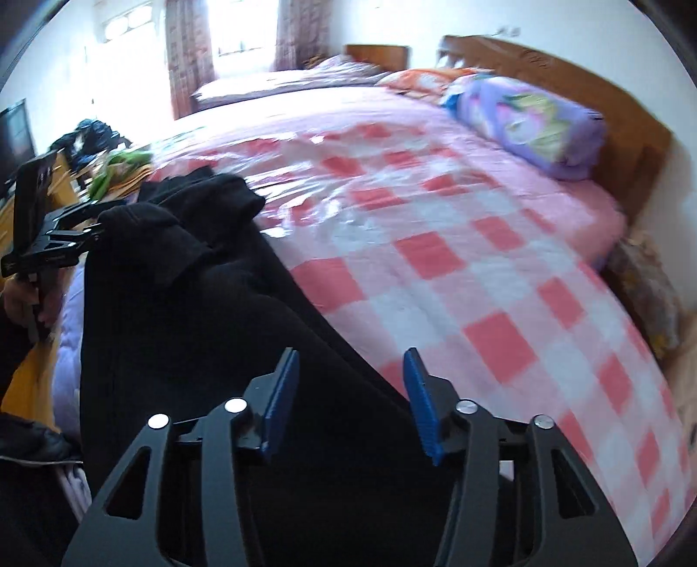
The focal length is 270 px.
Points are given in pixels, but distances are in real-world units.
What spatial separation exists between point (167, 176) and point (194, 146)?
46.3 centimetres

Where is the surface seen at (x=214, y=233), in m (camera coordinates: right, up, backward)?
(-0.131, 0.054, -0.233)

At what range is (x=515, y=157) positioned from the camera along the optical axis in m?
0.781

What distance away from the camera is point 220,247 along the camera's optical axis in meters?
0.222

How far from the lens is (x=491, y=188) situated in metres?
0.356

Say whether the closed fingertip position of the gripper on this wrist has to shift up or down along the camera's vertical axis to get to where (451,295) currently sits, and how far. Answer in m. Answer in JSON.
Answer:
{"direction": "up", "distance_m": 0.031}

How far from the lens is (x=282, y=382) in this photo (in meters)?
0.087

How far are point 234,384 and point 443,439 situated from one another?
12.4 centimetres

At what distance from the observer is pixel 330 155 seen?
0.407 m

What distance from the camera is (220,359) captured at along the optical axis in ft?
0.491

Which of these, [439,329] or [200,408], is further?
[439,329]

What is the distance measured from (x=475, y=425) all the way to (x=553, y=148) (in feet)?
3.391

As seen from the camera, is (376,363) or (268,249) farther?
(268,249)

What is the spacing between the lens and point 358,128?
0.468 meters

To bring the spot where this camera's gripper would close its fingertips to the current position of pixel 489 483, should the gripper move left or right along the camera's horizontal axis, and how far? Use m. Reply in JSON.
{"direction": "right", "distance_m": 0.031}

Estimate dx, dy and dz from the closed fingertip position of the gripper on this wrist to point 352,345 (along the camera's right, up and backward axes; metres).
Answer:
(0.001, -0.003, -0.059)

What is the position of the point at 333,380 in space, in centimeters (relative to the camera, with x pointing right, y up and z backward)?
(-0.9, -5.0, -14.1)

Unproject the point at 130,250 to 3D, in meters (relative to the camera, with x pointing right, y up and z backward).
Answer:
(-0.190, 0.034, -0.173)

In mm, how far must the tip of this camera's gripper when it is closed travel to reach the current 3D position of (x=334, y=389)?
22

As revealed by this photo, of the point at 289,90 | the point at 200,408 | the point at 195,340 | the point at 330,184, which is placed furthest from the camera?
the point at 289,90

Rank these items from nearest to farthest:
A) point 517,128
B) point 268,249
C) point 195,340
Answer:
1. point 195,340
2. point 268,249
3. point 517,128

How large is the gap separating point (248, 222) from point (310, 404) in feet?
0.626

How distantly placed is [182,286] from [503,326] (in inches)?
10.32

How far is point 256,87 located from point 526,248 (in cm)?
251.8

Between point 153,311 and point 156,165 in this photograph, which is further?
point 156,165

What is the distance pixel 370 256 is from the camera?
24.8 centimetres

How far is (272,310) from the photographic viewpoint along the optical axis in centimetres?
16.5
